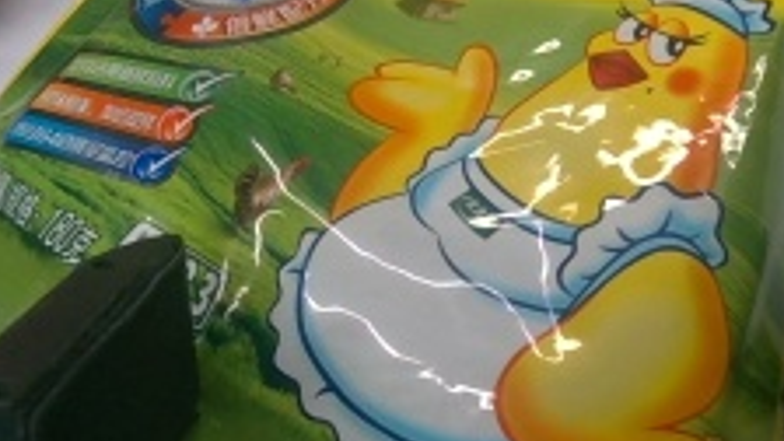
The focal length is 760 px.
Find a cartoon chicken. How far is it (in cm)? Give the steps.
Pixel: (498, 320)
Endpoints: (314, 233), (711, 276)
Apparent size = √((711 − 314)² + (276 − 233)²) = 399 px
Physical size ≈ 4.9 cm
Depth = focal length × physical size ÷ apparent size = 760 × 4.9 ÷ 399 = 9.3 cm
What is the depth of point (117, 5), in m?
0.133
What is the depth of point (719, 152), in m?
0.095
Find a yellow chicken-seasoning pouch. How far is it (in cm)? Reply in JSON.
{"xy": [474, 61], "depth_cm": 10.9}
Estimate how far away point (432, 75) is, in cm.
10.9
